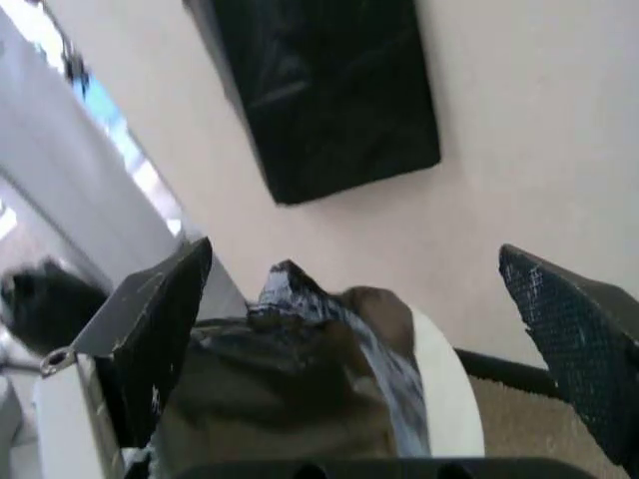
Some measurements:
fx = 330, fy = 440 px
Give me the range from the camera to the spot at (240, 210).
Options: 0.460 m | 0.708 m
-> 0.708 m
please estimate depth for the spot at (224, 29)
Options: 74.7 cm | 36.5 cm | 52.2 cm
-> 36.5 cm
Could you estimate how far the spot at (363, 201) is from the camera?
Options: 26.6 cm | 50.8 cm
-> 50.8 cm
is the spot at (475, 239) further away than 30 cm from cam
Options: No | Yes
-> Yes
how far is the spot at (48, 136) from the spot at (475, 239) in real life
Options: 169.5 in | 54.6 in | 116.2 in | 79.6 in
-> 54.6 in
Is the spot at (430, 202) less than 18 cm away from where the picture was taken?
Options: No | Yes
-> No
